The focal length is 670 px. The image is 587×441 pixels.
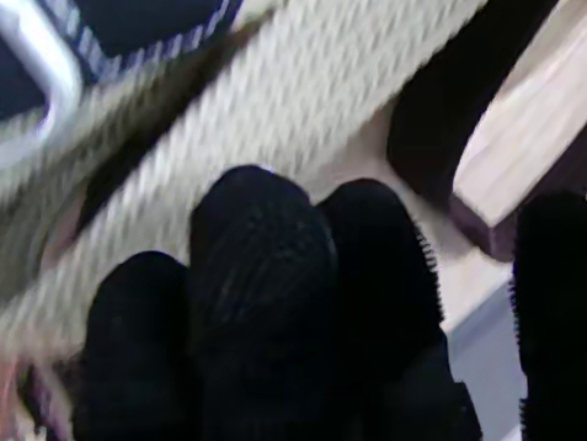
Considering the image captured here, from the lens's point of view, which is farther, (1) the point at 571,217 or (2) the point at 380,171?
(2) the point at 380,171

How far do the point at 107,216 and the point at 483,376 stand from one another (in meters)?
0.36

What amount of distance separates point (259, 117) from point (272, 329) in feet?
0.23

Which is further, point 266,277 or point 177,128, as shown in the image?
point 177,128

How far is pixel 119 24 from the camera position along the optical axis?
0.422 ft

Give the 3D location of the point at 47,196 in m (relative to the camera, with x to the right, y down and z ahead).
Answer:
(-0.052, -0.005, 0.163)

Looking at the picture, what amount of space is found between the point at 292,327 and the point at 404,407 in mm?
21

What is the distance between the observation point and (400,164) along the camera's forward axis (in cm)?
24.5

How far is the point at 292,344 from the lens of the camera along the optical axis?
0.08 metres

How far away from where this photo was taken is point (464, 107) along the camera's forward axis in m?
0.22

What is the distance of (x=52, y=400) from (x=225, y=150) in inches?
3.58

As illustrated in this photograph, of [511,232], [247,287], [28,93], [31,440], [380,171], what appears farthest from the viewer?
[511,232]

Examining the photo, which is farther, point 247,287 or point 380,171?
point 380,171

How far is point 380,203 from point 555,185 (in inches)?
12.56

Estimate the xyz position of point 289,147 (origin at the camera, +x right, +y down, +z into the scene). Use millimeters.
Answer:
(0, -16, 150)

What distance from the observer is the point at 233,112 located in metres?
0.14

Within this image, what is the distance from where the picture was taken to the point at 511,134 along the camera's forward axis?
0.32 meters

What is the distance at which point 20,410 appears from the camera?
0.713 feet

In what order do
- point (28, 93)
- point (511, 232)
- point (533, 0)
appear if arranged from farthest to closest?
1. point (511, 232)
2. point (533, 0)
3. point (28, 93)

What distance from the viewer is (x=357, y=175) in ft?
0.83

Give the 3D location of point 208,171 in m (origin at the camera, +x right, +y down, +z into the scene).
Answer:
(-0.016, -0.009, 0.141)

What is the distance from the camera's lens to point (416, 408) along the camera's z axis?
9.0cm

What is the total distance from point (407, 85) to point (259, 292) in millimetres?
165
